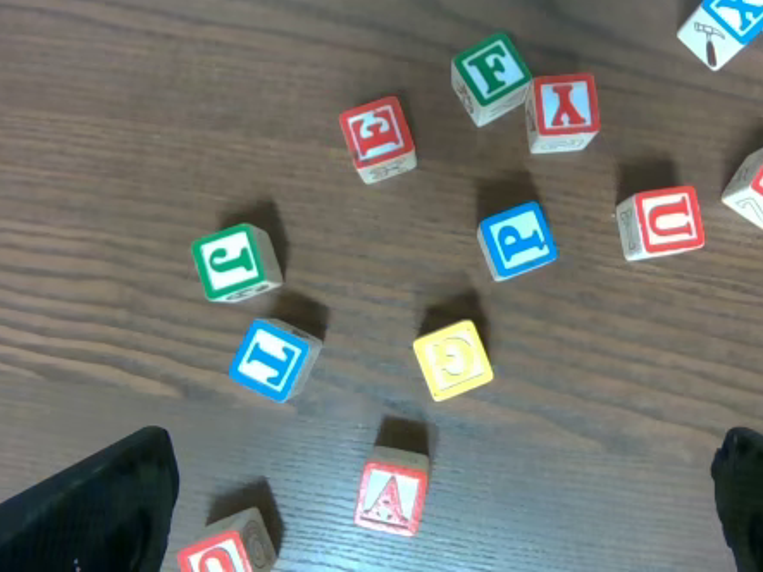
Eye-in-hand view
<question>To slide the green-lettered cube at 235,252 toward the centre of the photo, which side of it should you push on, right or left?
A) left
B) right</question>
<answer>A</answer>
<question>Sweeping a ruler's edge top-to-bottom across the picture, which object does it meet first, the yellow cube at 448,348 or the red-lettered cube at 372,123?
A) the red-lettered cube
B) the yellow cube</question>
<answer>A</answer>
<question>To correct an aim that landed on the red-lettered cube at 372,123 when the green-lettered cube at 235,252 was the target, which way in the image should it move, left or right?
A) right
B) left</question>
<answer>B</answer>
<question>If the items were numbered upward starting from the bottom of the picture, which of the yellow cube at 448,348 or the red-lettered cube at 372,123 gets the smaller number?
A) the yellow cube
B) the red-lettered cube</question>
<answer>A</answer>
